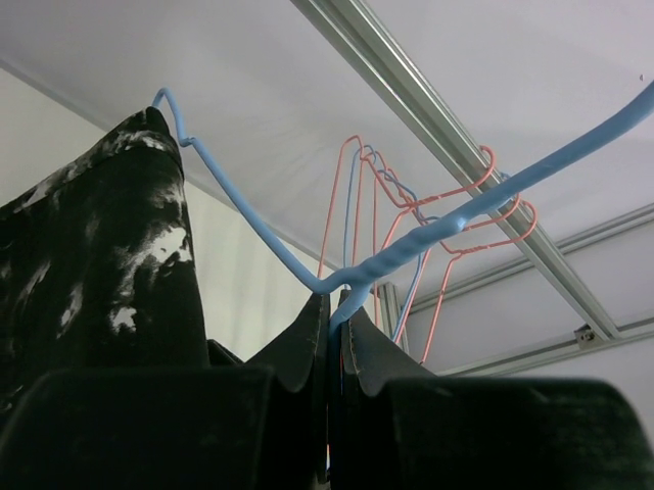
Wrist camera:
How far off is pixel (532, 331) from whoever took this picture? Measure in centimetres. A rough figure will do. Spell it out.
Ninety-five centimetres
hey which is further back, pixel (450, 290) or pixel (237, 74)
Pixel (450, 290)
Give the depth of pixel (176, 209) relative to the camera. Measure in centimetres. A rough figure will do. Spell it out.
Twenty-four centimetres
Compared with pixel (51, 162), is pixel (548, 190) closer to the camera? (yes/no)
No
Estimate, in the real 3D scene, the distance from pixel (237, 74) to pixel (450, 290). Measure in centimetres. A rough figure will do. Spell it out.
Eighty-three centimetres
